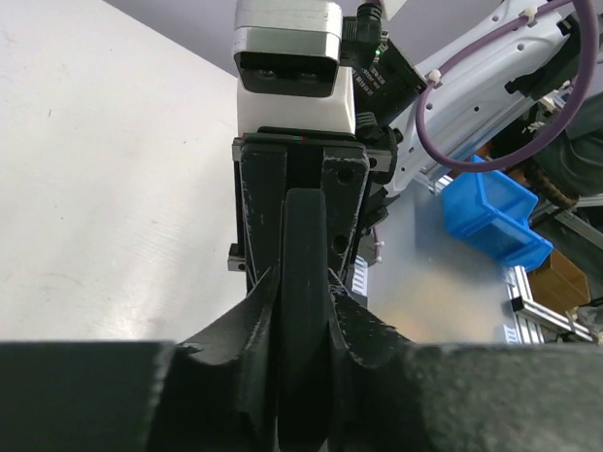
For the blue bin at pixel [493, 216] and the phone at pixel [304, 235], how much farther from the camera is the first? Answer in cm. by 64.7 centimeters
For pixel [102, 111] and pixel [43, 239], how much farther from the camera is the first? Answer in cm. by 12.6 centimeters
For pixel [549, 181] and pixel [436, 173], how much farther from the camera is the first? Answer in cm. by 99.1 centimeters
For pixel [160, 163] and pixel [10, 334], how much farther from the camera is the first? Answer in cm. by 18.8 centimeters
